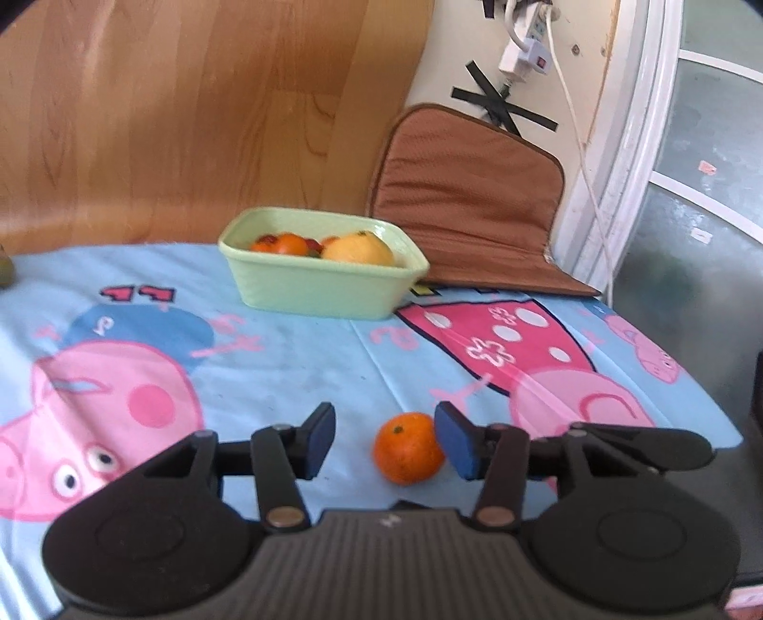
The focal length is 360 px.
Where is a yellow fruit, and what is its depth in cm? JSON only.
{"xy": [364, 248], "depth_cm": 29.2}
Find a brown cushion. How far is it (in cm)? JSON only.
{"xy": [472, 192], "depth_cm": 53.3}
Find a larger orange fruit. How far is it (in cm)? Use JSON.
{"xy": [409, 455], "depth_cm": 15.7}
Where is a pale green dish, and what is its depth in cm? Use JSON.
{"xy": [276, 283], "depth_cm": 26.5}
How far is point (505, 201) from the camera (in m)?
0.57
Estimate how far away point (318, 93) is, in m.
0.38
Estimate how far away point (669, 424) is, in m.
0.26
